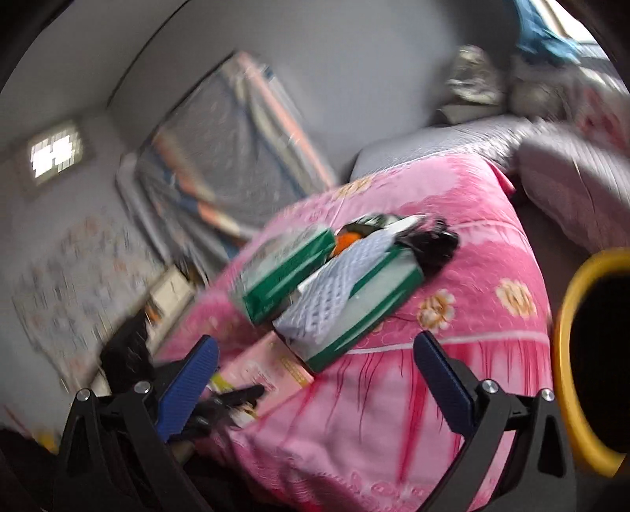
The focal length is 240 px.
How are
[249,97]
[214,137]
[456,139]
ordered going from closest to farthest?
[456,139], [249,97], [214,137]

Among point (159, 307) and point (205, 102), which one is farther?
point (159, 307)

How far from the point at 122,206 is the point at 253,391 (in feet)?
10.02

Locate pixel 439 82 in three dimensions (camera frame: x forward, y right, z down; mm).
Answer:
(1347, 1013, -1518)

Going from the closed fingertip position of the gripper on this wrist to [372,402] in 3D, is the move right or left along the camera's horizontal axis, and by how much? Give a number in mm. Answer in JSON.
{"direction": "right", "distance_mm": 49}

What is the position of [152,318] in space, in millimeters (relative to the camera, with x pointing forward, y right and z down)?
(2080, -1706, 533)

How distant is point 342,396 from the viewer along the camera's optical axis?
0.676 ft

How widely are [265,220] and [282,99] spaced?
0.98 meters

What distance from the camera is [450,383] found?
0.07 m

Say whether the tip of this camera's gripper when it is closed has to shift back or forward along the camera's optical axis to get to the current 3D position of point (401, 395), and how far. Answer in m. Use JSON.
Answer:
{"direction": "forward", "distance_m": 0.047}

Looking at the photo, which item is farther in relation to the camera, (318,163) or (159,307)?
(159,307)

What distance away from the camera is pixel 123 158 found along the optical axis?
1.93 meters

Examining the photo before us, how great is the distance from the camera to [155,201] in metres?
2.03

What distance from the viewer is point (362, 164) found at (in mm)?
1415

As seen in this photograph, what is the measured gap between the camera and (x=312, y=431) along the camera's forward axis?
18.7 cm

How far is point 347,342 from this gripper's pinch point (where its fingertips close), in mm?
119

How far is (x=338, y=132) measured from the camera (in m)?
1.85

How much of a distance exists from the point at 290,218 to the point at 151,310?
7.219 ft

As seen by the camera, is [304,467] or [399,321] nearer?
[304,467]

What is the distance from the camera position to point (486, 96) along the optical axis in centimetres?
109.7

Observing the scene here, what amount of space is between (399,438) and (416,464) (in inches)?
1.12

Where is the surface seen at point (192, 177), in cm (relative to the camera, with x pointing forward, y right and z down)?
(179.2, -105.7, -77.2)

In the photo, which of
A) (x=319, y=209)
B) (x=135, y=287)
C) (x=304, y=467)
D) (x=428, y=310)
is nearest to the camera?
(x=304, y=467)

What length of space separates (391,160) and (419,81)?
103.1cm

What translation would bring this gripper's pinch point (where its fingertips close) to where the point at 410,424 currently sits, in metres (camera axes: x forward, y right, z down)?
(0.021, 0.074, 0.087)

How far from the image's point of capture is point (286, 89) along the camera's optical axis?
65.64 inches

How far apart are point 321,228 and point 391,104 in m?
1.92
